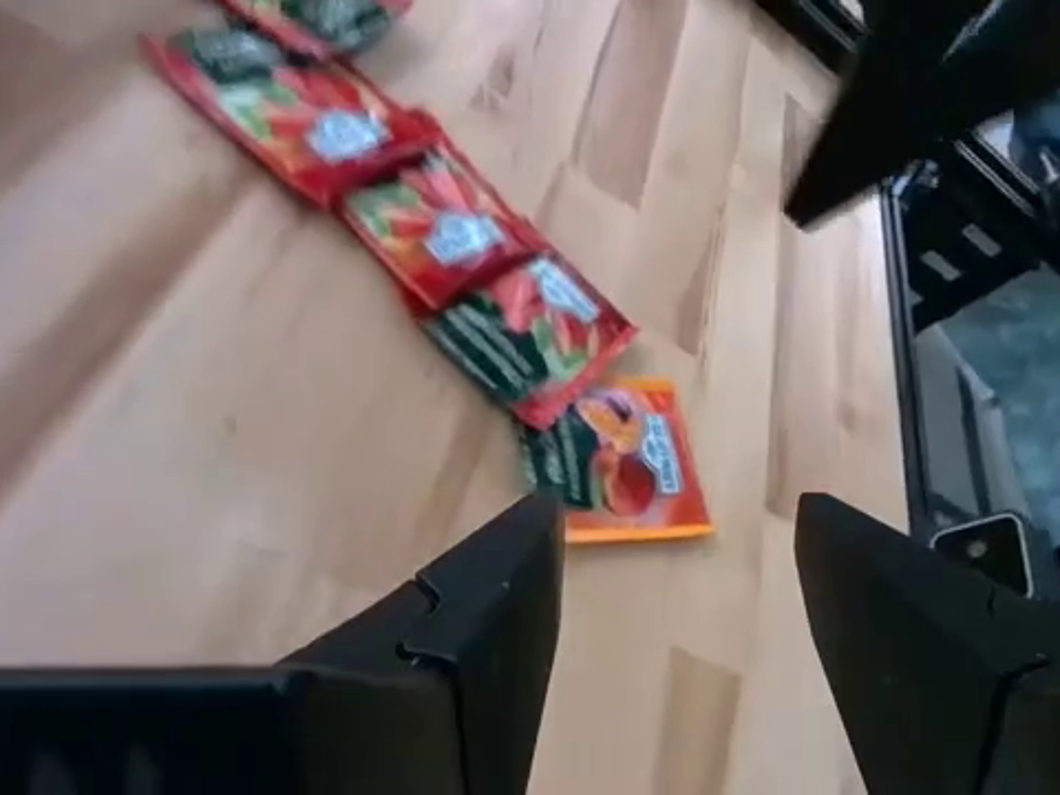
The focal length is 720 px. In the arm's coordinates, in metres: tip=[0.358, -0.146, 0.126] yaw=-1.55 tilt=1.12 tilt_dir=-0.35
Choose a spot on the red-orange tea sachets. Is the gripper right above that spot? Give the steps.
Red-orange tea sachets: at (460, 239)
Spot straight below the gripper: (398, 699)
Gap right in the picture ≈ -0.016 m (measured parallel to the ground, though from here the point appears right of the landing spot)
Gap up in the picture ≈ 0.154 m
Picture right, in the arm's axes = (cos(yaw), sin(yaw)) = (cos(-1.55), sin(-1.55)) = (0.021, -1.000)
Picture up, in the arm's axes = (-sin(yaw), cos(yaw)) = (1.000, 0.021)
Move = gap right · picture right + gap up · picture up = -0.016 · (0.021, -1.000) + 0.154 · (1.000, 0.021) = (0.154, 0.019) m
Goal = tip + move = (0.358, -0.146) + (0.154, 0.019) = (0.512, -0.127) m
Length of the move = √(0.154² + 0.019²) = 0.155 m
Lined up (within 0.02 m)? 0.155 ≥ 0.02, so no
